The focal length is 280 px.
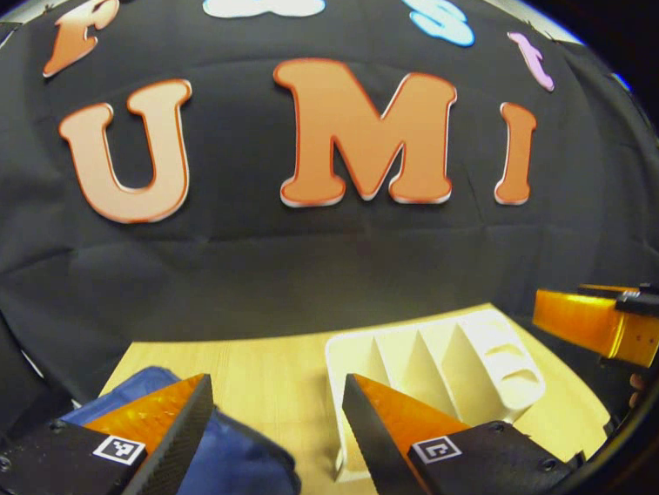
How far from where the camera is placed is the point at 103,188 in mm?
418

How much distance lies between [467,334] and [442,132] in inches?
18.07

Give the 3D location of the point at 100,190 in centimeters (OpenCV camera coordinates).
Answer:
(-45.6, -14.7, 41.7)

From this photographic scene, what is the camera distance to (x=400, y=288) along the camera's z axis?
28.73 inches

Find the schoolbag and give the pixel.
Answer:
[238, 489]

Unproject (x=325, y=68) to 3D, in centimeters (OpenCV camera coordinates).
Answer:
(1.4, -36.8, 41.0)

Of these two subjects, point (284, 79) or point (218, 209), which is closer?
point (284, 79)

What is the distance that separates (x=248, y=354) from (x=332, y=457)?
0.376m

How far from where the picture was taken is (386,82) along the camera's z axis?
0.443 metres

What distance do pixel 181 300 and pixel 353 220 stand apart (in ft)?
1.509

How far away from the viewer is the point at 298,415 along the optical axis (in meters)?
0.459

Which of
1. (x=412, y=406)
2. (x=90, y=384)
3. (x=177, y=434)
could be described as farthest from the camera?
(x=90, y=384)

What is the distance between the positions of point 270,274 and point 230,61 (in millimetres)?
512

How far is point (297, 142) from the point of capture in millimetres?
473

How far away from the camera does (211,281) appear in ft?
1.929

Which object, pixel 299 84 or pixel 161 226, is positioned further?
pixel 161 226

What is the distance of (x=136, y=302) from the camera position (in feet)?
1.857

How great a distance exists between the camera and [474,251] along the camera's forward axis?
2.409 ft
